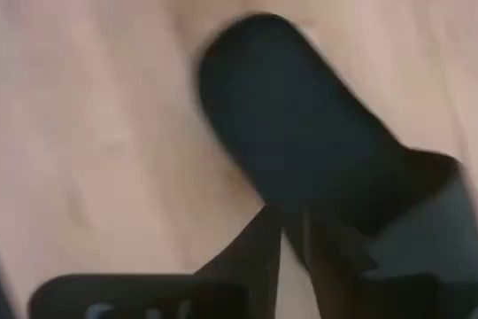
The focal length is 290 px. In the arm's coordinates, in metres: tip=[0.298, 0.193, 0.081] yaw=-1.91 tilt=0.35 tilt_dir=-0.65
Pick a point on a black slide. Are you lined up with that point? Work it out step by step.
Black slide: pixel (314, 143)
Going straight down, the gripper lands at: (274, 188)
Error right in the picture: about 0.026 m
Error up in the picture: about 0.028 m
Picture right, in the arm's axes = (cos(yaw), sin(yaw)) = (cos(-1.91), sin(-1.91)) = (-0.333, -0.943)
Picture up, in the arm's axes = (-sin(yaw), cos(yaw)) = (0.943, -0.333)
Move = error right * picture right + error up * picture up = 0.026 * (-0.333, -0.943) + 0.028 * (0.943, -0.333) = (0.018, -0.034) m
Goal = tip + move = (0.298, 0.193) + (0.018, -0.034) = (0.316, 0.159) m
Distance to move = sqrt(0.018^2 + (-0.034)^2) = 0.038 m
Lined up (within 0.02 m)? 0.038 >= 0.02, so no
